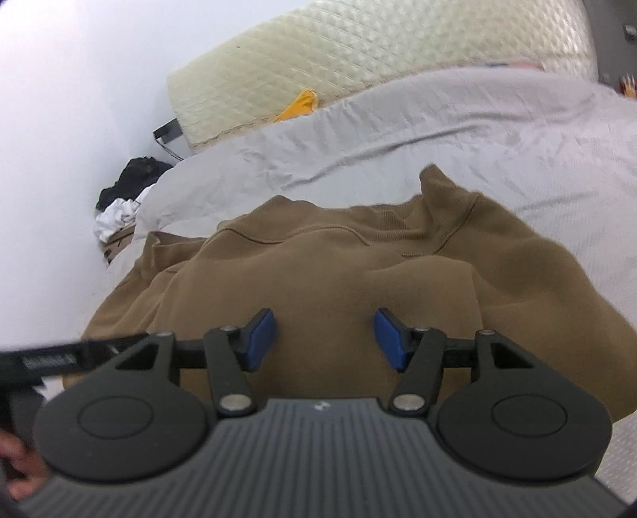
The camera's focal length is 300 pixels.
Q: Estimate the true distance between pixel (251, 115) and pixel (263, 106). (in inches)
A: Roughly 2.5 in in a straight line.
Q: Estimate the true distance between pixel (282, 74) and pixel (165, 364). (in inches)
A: Roughly 47.0 in in a straight line.
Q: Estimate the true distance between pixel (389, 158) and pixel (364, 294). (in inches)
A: Roughly 22.3 in in a straight line.
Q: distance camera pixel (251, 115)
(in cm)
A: 110.9 cm or so.
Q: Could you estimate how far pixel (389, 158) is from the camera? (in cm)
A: I'd say 63.9 cm.
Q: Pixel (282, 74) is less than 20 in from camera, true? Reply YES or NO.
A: NO
